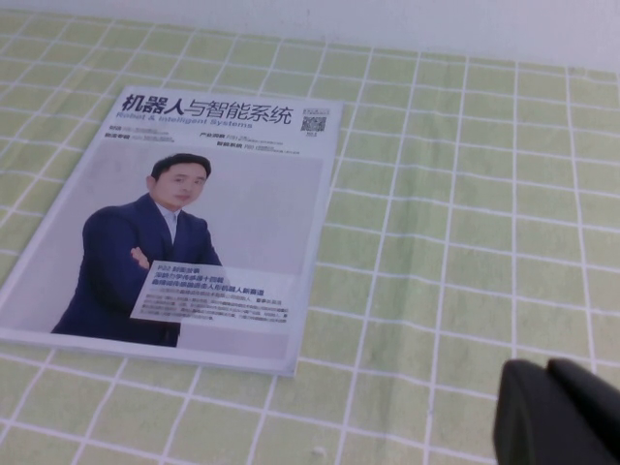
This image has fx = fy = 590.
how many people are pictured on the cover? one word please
one
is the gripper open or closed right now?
can't tell from this view
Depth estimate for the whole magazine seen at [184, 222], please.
About 0.453 m.
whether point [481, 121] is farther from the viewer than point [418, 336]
Yes.
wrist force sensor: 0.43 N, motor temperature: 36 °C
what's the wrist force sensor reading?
0.43 N
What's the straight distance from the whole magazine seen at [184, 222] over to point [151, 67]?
About 0.223 m.
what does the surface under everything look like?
it's a pale green surface with a grid of light lines.
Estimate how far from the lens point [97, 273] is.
About 0.421 m.
